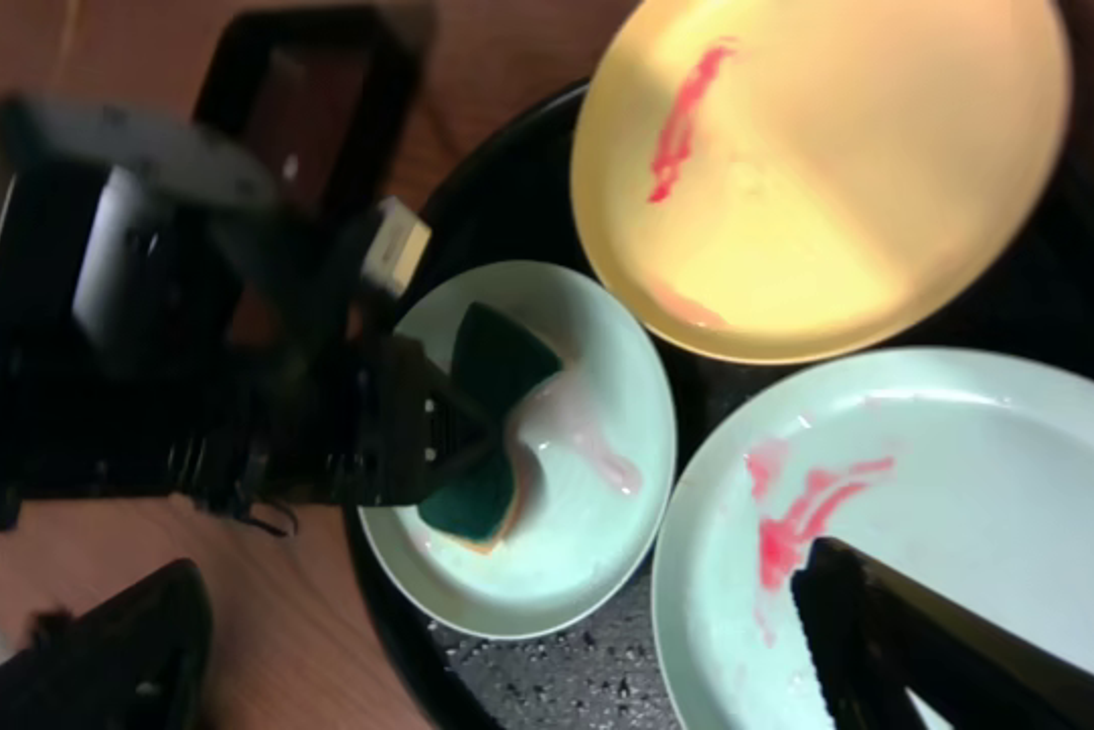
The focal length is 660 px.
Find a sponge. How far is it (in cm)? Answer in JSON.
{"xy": [503, 361], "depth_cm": 34.0}
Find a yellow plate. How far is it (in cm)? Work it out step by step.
Location: (819, 142)
Endpoints: (572, 181), (1044, 181)
Size in pixels = 1044 - 572 = 472 px
Physical size ≈ 17.5 cm
Depth = focal length · physical size / size in pixels = 660 · 17.5 / 472 = 24.5 cm
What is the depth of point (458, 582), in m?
0.353
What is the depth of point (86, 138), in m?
0.165
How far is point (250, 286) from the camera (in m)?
0.194
